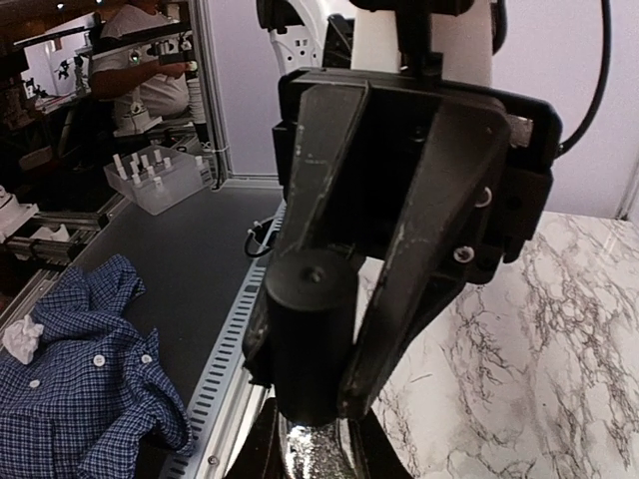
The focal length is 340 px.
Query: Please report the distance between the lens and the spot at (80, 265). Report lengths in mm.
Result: Around 555 mm.
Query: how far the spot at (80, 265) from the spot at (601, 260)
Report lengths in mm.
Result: Approximately 989 mm.
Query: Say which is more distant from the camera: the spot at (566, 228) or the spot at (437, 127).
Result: The spot at (566, 228) is further away.
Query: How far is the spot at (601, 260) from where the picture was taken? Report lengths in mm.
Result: Roughly 489 mm.
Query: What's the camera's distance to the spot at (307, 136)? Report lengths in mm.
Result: Roughly 87 mm.
